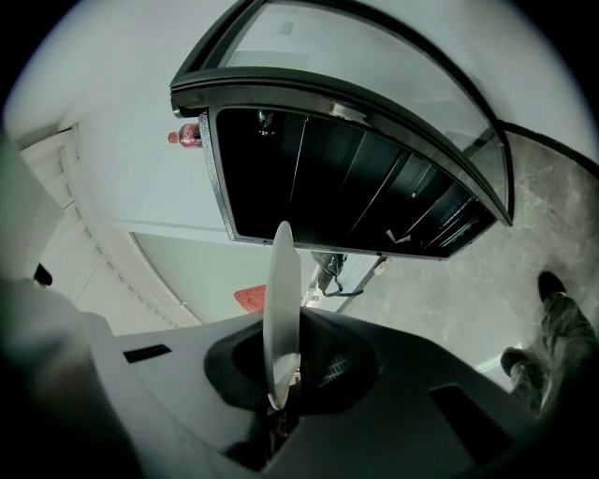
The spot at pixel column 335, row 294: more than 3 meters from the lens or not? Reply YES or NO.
NO.
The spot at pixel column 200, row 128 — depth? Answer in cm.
Maybe 17.3 centimeters.
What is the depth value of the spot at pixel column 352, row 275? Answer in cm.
I'd estimate 119.5 centimeters.
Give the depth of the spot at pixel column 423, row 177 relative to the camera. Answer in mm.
519 millimeters.
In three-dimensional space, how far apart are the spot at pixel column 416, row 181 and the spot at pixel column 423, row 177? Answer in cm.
It comes to 4.2 centimeters.
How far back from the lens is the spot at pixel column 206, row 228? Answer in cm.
Around 82.1 centimeters.
